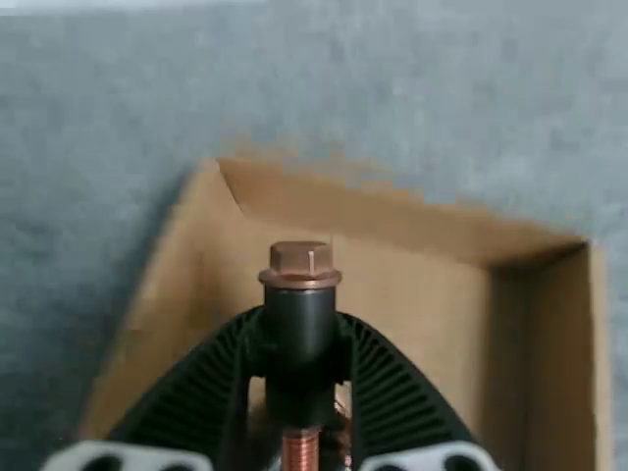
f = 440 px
Input: Checking: how far is pixel [155, 163] from my camera right now? Roughly is fine. Tell me briefly.
Output: Roughly 21 cm.
Input: How do pixel [444, 407] and pixel [36, 107] compare, which is closer to the camera? Tell me briefly.
Output: Pretty sure it's pixel [444, 407].
Input: At what distance from the camera does pixel [478, 295] appear? Roughly is fine. Tell me briefly.
Output: Around 20 cm.
Input: Camera-to-pixel [67, 225] range? Roughly is fine. Tell me briefly.
Output: Looks like 20 cm.
Input: does the camera sit more than 7 cm from pixel [238, 154]
Output: yes
Input: From the camera, how far is pixel [152, 189]? Roughly is fine. Tell me briefly.
Output: The camera is 21 cm from pixel [152, 189].
